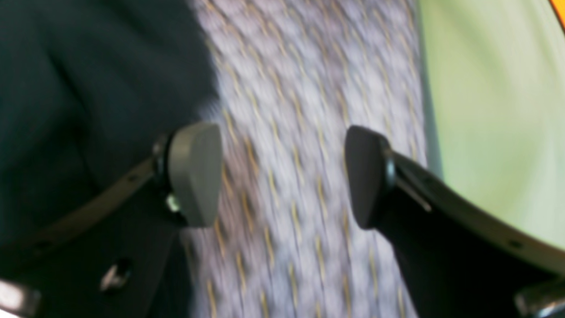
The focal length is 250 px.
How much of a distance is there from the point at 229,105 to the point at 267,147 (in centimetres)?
5.0

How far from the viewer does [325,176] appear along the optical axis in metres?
0.192

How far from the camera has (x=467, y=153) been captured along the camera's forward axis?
0.195 m

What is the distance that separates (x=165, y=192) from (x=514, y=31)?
31.6cm

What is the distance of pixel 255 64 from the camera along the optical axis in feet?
0.715

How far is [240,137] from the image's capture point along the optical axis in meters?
0.203

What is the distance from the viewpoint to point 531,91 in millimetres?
208

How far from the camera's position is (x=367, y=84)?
20.7 cm

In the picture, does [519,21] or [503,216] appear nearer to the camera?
[503,216]

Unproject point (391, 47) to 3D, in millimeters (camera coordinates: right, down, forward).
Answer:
(96, -98, 215)

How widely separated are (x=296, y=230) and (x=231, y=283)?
60 mm

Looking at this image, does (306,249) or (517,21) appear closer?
(306,249)

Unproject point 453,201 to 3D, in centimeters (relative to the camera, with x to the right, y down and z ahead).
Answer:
(4.5, 1.1, 6.4)

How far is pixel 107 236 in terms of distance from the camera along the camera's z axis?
0.060 m

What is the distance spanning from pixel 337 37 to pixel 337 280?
0.657 feet

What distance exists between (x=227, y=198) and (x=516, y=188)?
0.739ft

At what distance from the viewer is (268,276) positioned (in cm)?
17.8

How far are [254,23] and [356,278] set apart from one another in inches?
9.08

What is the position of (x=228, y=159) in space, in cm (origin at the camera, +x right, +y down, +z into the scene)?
(-4.3, 0.0, 19.9)

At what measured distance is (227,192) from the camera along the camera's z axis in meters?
0.193
